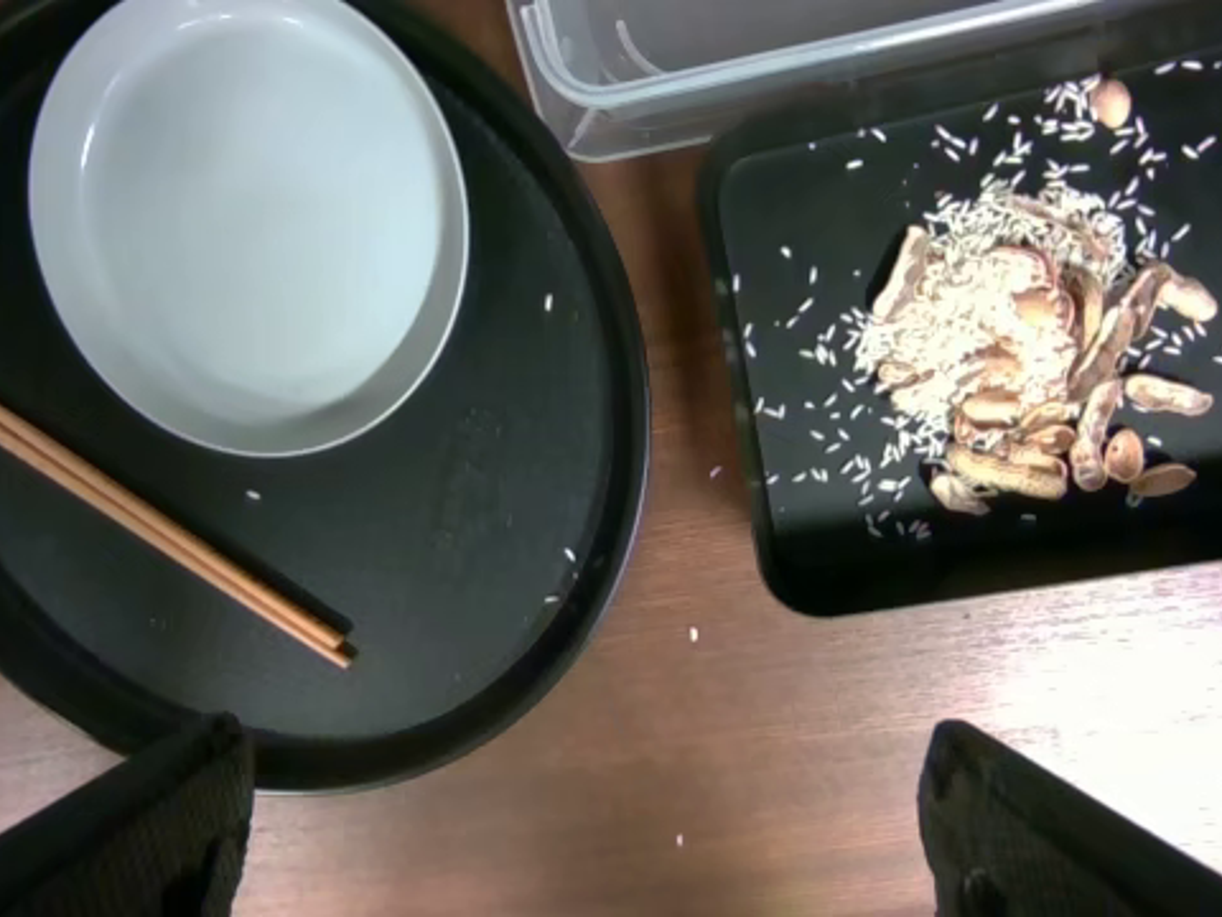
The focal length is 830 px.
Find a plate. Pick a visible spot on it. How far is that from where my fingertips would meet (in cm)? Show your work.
Where the fingertips would meet: pixel (579, 761), depth ≈ 9.5 cm
Plate: pixel (250, 212), depth ≈ 35.0 cm
Ahead = object depth - fingertip depth = 35.0 - 9.5 = 25.5 cm
Right of the fingertips ≈ -14.0 cm
Down from the fingertips ≈ -13.9 cm
Straight-line distance = √(ahead² + right² + down²) = √(25.5² + (-14.0)² + (-13.9)²) = 32.2 cm
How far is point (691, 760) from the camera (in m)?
0.387
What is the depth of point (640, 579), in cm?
37.0
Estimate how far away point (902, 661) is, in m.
0.364
